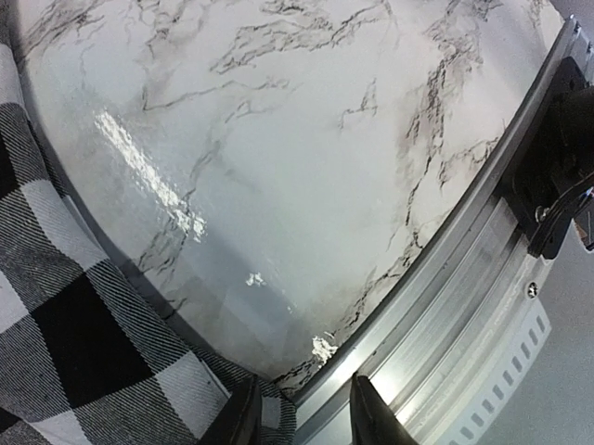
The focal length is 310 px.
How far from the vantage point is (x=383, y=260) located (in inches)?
5.13

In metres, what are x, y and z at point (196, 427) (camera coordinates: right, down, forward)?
(-0.033, 0.062, 0.080)

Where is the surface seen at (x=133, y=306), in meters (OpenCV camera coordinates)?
(-0.053, 0.024, 0.086)

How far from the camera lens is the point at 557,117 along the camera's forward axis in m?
0.16

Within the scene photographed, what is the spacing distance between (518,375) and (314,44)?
229 mm

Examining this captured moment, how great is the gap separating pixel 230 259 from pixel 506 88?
192 millimetres

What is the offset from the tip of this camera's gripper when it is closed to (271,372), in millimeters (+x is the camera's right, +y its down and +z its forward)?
(-14, 5, 24)

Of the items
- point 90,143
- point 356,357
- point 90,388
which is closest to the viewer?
point 90,388

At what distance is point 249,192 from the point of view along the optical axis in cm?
11.8

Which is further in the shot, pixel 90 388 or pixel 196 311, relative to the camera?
pixel 196 311

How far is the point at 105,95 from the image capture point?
0.10 m

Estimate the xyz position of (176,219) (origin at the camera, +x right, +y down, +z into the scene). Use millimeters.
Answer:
(-47, -4, 111)

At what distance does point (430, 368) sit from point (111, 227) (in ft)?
0.52

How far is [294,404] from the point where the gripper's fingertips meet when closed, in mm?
35

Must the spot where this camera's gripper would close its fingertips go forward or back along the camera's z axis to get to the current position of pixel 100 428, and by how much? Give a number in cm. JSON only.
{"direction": "back", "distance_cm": 1.8}

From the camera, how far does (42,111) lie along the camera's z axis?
0.10m

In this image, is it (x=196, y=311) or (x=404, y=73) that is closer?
(x=196, y=311)

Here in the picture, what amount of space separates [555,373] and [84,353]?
29.0 centimetres

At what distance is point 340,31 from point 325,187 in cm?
8.0

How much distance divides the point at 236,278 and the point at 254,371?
39 mm

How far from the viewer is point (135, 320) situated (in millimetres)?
86

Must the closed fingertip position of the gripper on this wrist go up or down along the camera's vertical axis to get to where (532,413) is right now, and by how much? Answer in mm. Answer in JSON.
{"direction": "down", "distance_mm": 86}

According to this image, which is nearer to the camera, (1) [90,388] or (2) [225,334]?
(1) [90,388]

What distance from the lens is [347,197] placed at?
127mm

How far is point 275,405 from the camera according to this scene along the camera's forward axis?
0.343ft

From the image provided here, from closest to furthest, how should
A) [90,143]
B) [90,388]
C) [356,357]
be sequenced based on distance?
[90,388]
[90,143]
[356,357]

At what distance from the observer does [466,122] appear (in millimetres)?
146
